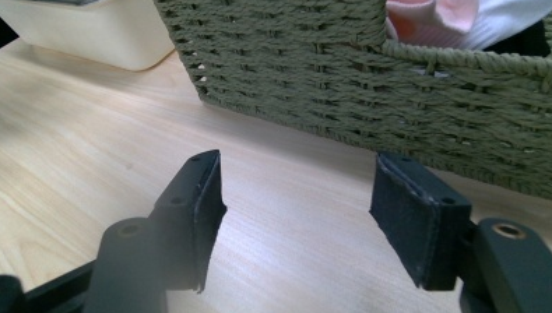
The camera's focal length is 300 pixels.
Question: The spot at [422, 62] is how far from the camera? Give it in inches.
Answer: 5.2

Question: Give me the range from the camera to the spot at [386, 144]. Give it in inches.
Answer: 7.0

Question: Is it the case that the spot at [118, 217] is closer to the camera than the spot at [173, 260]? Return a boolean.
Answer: false

